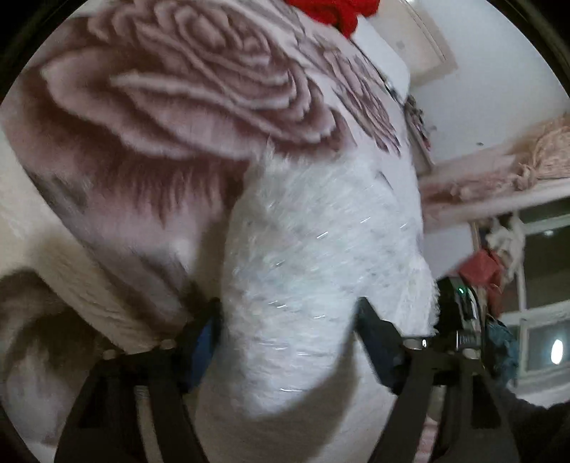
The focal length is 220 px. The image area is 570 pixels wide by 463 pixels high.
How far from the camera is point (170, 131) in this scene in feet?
0.465

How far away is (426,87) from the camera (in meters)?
0.984

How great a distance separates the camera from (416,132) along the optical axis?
1101 mm

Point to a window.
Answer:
(541, 320)

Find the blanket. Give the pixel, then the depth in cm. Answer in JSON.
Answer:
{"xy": [171, 106], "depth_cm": 14.3}

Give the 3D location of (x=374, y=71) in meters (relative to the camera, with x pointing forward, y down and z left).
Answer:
(0.707, -0.775, -0.412)

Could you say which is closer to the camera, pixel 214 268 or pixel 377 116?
pixel 214 268

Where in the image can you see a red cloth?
(338,11)

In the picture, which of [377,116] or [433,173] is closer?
[377,116]

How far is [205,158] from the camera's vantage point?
6.42 inches

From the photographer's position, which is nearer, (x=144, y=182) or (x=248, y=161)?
(x=144, y=182)

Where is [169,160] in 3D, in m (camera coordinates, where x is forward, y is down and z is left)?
(0.141, -0.062, 0.086)

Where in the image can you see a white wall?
(499, 71)

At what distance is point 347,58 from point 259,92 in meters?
0.557

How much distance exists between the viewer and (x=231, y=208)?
6.78 inches

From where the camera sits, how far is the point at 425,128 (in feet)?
4.102

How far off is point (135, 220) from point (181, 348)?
0.093 m

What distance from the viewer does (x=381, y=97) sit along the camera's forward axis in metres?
0.644

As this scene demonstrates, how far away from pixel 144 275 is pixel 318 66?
492 millimetres

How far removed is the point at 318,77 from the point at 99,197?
424mm

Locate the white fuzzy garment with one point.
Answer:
[320,249]

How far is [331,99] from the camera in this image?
1.148ft
